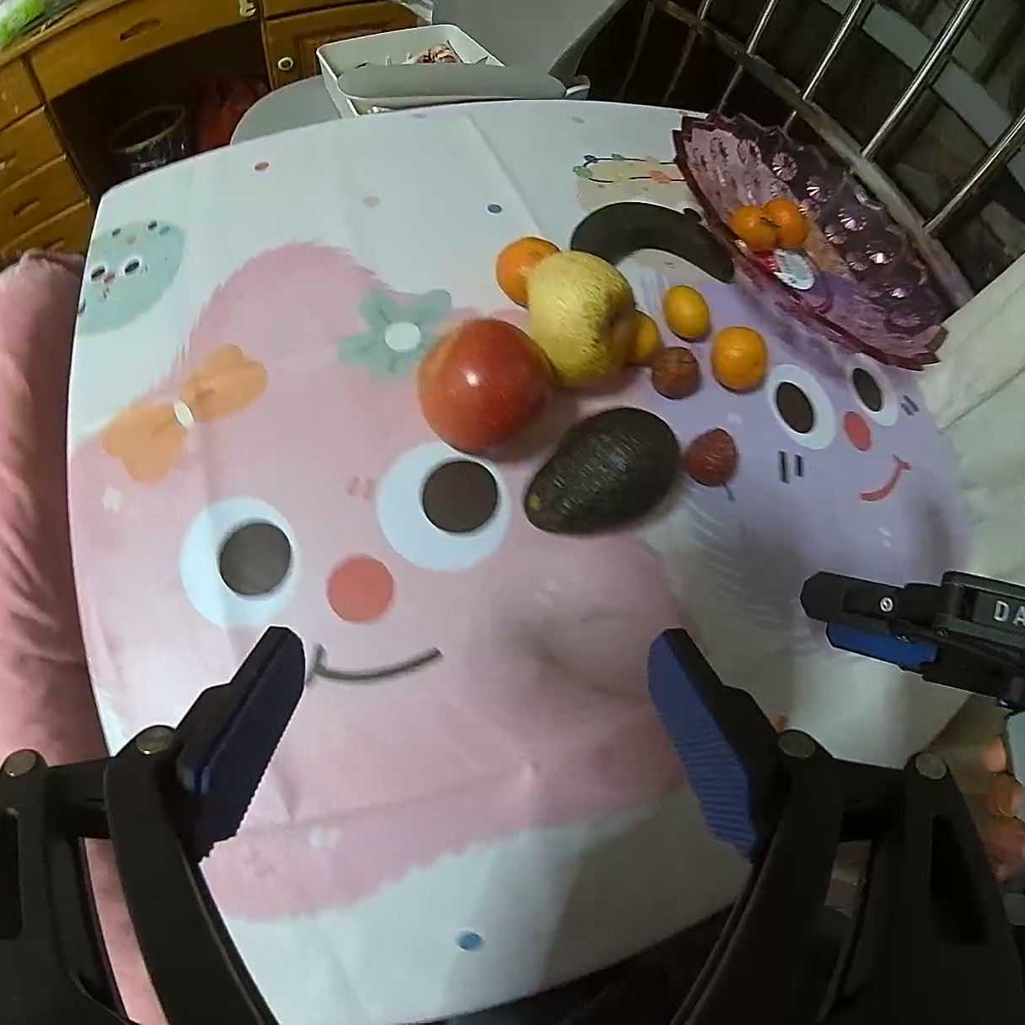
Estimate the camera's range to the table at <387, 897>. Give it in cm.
20.7cm

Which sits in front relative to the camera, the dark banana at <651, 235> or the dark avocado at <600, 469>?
the dark avocado

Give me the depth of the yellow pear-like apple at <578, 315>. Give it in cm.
23.8cm

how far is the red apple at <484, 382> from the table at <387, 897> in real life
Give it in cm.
26.0cm

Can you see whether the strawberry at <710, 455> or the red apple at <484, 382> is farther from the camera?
the strawberry

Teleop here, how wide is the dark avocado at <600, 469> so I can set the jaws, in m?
0.056m

